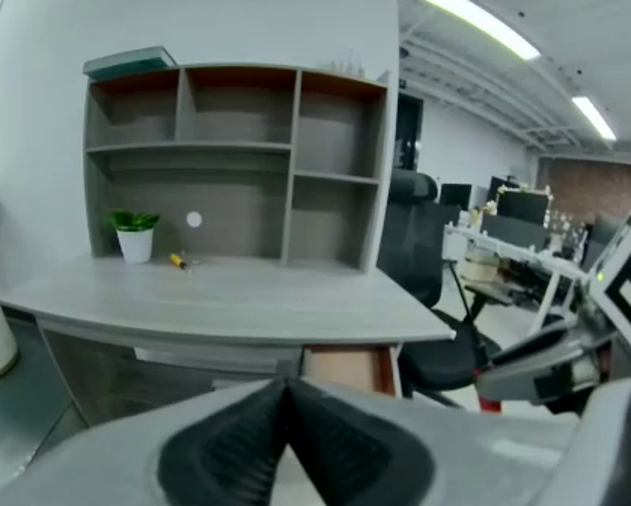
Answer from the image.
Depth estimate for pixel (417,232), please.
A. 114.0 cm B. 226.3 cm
A
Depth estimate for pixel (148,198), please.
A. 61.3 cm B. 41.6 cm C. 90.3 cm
A
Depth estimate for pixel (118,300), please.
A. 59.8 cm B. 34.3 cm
B
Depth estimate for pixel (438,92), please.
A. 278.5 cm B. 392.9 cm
A
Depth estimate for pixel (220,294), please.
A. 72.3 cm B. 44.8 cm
B
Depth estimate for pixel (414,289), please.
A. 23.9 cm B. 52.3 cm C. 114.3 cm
C
